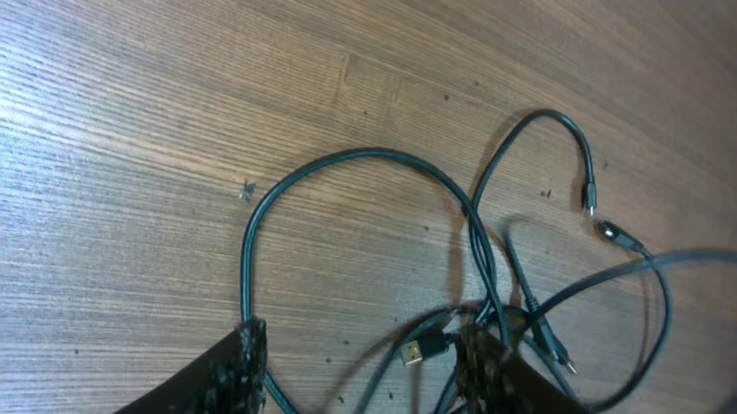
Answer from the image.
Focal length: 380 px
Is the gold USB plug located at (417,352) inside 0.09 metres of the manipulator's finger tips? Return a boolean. False
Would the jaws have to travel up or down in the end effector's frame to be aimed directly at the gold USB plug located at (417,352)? Down
